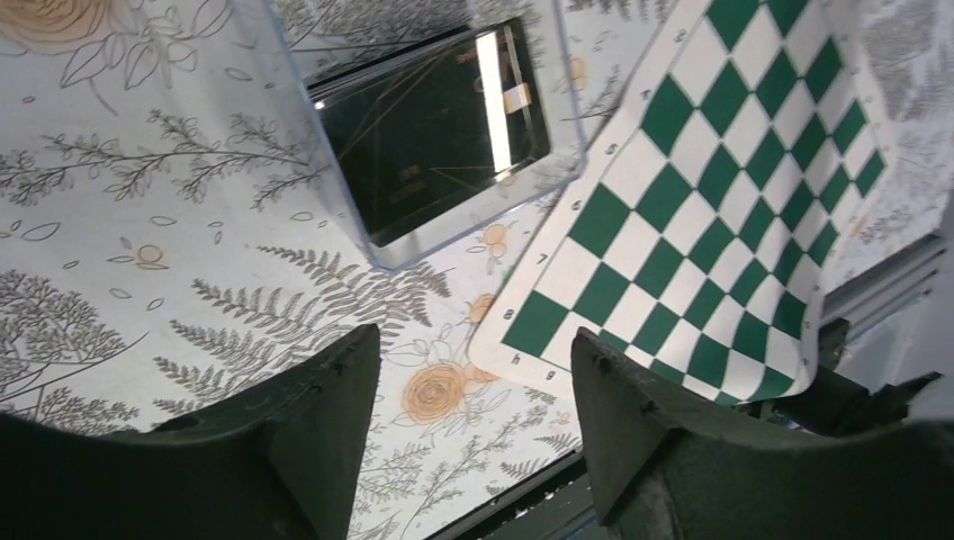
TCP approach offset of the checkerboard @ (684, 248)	15.5 centimetres
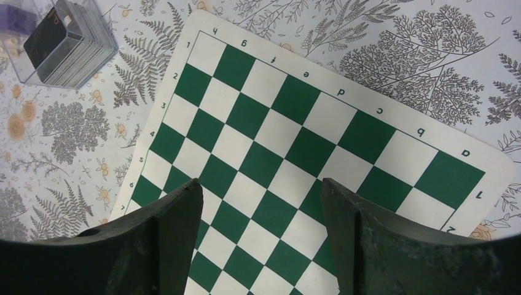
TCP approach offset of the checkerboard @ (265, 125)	11.1 centimetres
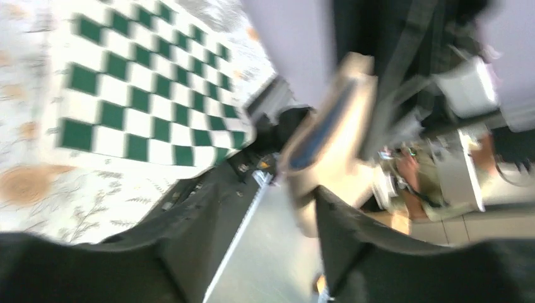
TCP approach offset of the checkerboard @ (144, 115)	21.4 centimetres
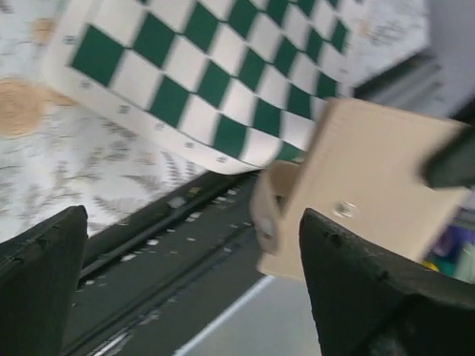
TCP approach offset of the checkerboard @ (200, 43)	23.6 centimetres
